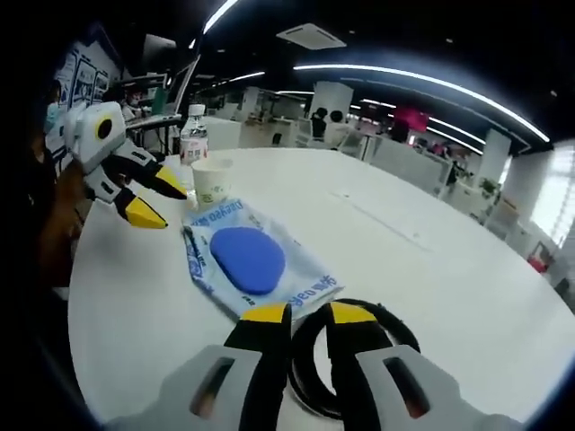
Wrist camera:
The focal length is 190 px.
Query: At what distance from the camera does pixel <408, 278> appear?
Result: 25.5cm
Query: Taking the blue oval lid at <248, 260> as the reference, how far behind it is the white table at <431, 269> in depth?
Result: 7.5cm
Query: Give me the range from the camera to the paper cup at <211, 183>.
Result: 25.2cm
